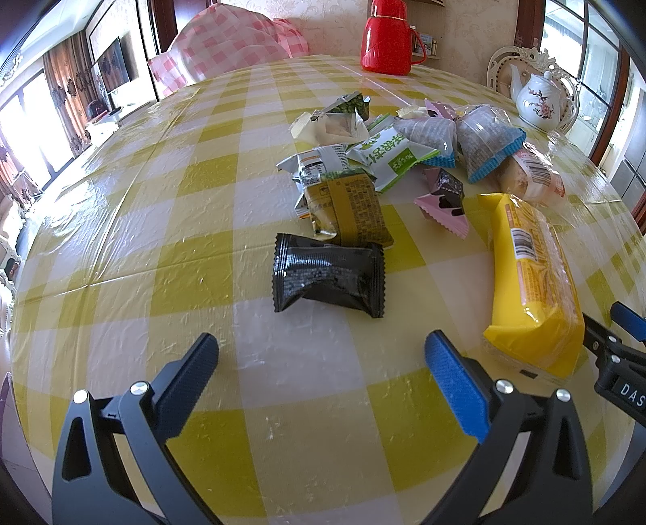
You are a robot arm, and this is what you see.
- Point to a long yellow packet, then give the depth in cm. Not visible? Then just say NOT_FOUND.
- x=529, y=274, 9.0 centimeters
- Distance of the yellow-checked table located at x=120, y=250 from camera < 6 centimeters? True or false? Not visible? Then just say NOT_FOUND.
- false
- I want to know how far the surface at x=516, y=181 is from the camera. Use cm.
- 15.5 centimeters
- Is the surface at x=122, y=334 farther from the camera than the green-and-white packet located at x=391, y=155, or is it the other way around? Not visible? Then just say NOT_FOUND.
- the green-and-white packet located at x=391, y=155
